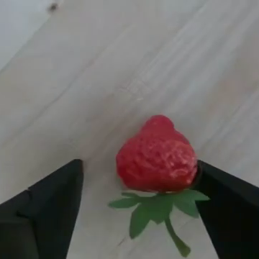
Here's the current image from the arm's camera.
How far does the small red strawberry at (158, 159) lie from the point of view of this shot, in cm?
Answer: 8.7 centimetres
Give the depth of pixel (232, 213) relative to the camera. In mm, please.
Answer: 75 millimetres
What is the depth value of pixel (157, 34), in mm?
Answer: 106 millimetres
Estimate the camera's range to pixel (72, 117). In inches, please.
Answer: 4.1 inches
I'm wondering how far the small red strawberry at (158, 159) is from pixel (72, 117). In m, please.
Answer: 0.044 metres
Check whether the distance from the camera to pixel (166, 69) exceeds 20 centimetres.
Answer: no
